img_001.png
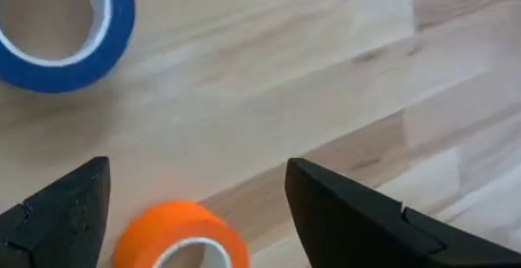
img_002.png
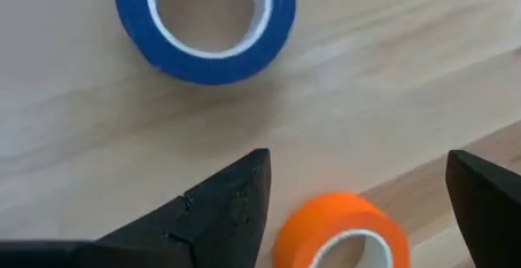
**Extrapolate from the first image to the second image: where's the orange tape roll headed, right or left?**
right

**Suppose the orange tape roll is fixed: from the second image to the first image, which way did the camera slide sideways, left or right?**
right

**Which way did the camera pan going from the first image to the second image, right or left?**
left

